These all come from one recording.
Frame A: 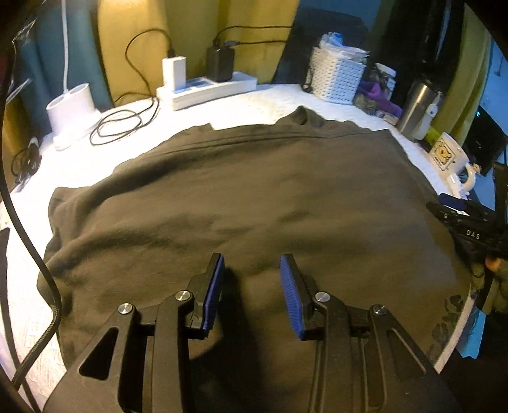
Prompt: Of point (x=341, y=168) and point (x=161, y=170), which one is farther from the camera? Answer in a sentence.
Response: Point (x=341, y=168) is the more distant one.

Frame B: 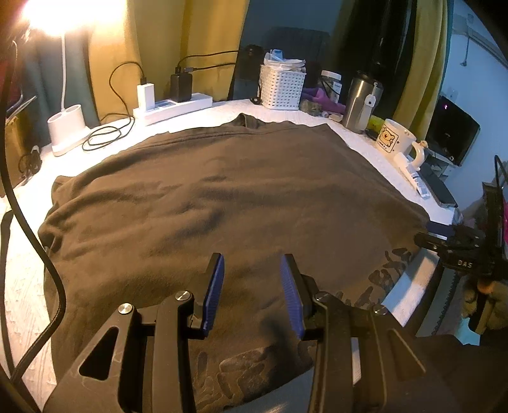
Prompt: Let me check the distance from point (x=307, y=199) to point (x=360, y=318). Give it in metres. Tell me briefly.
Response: Around 0.177 m, point to point.

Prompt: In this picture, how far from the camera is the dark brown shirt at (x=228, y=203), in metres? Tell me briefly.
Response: Close to 0.204 m.

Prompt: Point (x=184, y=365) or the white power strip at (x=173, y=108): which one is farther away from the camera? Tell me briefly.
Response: The white power strip at (x=173, y=108).

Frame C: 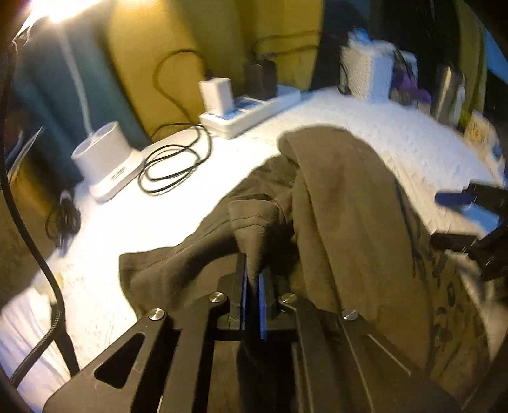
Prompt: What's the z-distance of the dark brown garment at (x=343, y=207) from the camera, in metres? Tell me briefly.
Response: About 0.130 m from the camera.

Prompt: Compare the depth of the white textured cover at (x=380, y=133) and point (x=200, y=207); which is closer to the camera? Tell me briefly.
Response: Should be point (x=200, y=207).

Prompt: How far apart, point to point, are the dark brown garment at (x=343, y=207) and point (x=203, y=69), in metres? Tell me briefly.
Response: Looks like 0.270 m.

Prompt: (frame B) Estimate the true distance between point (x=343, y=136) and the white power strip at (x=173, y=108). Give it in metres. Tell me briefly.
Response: Around 0.400 m, point to point.

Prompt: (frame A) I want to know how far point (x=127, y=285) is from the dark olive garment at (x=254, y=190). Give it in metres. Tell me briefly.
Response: Straight line: 0.126 m.

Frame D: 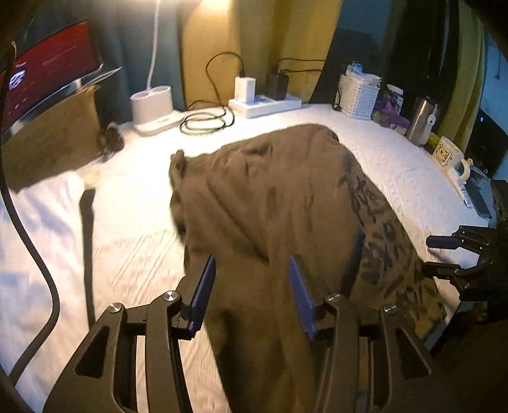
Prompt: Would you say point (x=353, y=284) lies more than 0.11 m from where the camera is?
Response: Yes.

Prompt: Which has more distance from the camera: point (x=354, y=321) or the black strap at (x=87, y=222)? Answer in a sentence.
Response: I think the black strap at (x=87, y=222).

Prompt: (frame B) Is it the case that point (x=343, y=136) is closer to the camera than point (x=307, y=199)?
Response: No.

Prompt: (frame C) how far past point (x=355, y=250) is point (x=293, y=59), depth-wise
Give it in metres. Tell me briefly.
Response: Approximately 0.176 m.

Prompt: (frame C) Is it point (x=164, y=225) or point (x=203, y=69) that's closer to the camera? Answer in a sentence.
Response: Point (x=164, y=225) is nearer the lens.

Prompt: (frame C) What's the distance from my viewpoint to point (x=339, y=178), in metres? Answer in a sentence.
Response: Its depth is about 0.140 m.

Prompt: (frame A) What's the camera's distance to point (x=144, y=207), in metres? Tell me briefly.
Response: Roughly 0.143 m.

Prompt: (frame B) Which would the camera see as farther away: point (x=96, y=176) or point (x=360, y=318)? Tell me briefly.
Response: Point (x=96, y=176), by depth.

